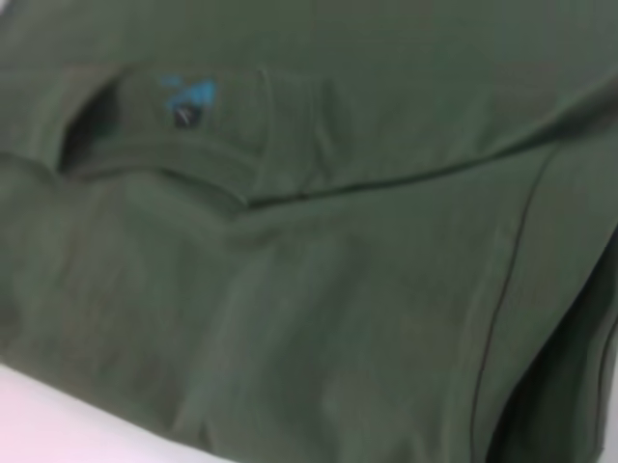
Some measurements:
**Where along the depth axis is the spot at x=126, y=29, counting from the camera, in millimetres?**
443 millimetres

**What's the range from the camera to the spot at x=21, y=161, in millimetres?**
416 millimetres

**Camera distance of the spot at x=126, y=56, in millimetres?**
428 millimetres

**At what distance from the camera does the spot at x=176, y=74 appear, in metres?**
0.400 metres

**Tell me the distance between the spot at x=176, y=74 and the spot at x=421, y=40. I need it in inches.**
6.5 inches

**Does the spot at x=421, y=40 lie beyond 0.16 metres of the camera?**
Yes

